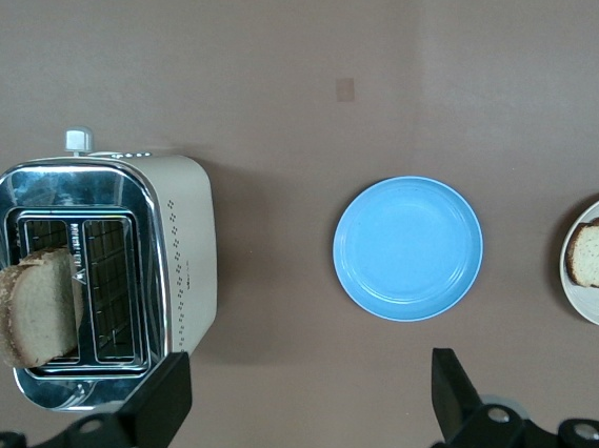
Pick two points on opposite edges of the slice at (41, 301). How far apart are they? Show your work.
Actual size ≈ 10.3 cm
Endpoints: (41, 250), (41, 365)
Size in the image = 365 − 250 = 115 px
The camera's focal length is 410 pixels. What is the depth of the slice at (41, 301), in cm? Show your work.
Distance = focal length × actual size / size in the image = 410 × 10.3 / 115 = 36.7 cm
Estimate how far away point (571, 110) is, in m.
0.537
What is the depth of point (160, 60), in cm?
51.8
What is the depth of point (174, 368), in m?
0.135
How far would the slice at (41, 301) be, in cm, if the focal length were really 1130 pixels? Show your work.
Distance = focal length × actual size / size in the image = 1130 × 10.3 / 115 = 101.2 cm
